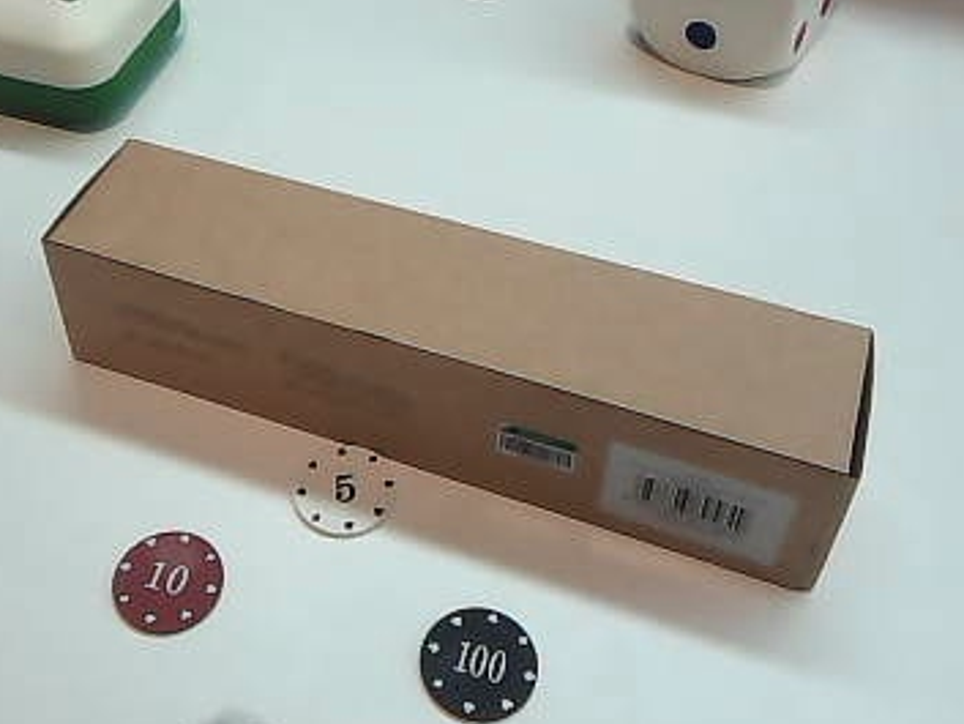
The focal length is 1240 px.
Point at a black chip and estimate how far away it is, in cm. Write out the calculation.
Position in the image: (479, 657)
Endpoints: (421, 665), (536, 665)
Apparent size = 536 − 421 = 115 px
Actual size ≈ 3.8 cm
Depth = focal length × actual size / apparent size = 1240 × 3.8 / 115 = 41.0 cm
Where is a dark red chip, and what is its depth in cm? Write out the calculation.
Position in the image: (170, 575)
Endpoints: (113, 581), (222, 581)
Apparent size = 222 − 113 = 109 px
Actual size ≈ 3.8 cm
Depth = focal length × actual size / apparent size = 1240 × 3.8 / 109 = 43.2 cm
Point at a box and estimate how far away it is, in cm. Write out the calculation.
Position in the image: (686, 416)
Endpoints: (46, 254), (860, 466)
Apparent size = √((860 − 46)² + (466 − 254)²) = 841 px
Actual size ≈ 29.0 cm
Depth = focal length × actual size / apparent size = 1240 × 29.0 / 841 = 42.8 cm
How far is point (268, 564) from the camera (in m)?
0.439
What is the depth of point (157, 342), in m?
0.476
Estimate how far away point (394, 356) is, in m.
0.427
